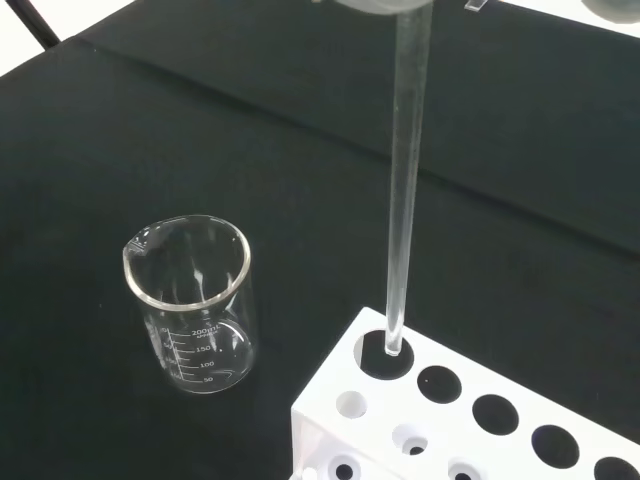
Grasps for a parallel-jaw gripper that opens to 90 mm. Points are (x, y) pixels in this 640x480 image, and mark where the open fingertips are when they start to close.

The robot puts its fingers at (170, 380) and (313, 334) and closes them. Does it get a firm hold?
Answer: No

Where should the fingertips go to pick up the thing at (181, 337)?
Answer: [[116, 310], [269, 274]]

